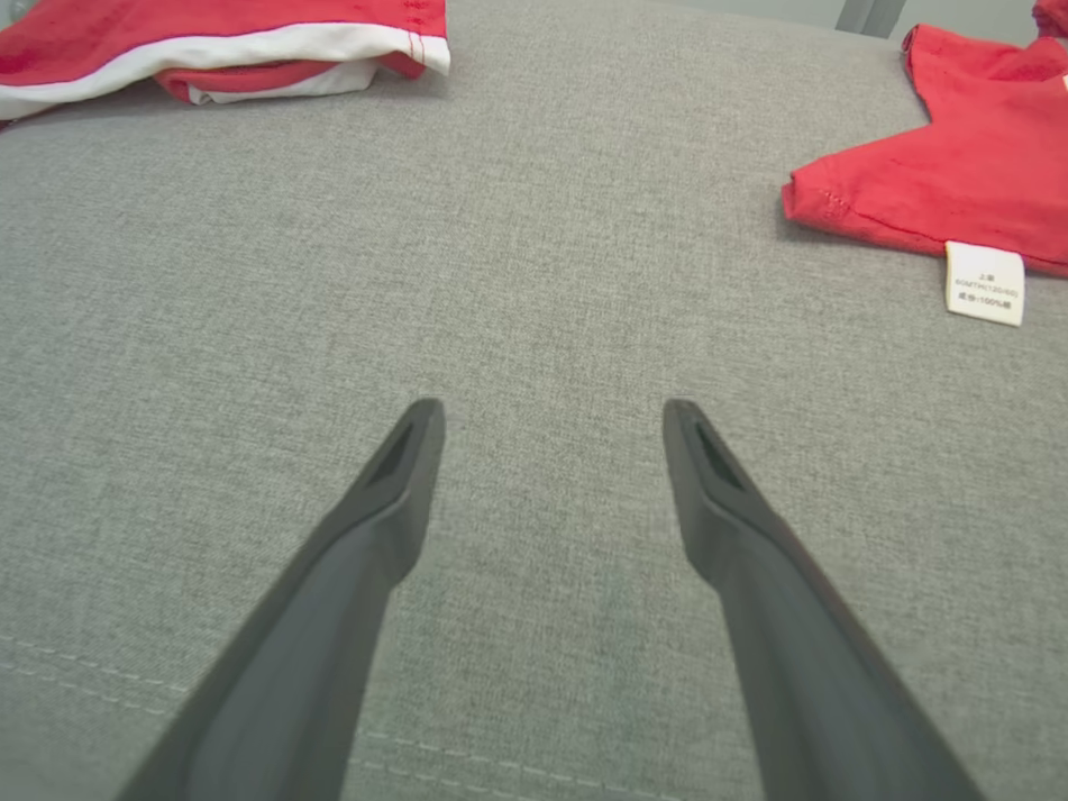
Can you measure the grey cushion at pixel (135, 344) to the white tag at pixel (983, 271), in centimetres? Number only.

27.7

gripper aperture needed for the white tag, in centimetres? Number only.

2.7

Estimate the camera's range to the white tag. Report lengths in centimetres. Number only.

18.4

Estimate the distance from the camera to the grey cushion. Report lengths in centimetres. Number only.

16.3

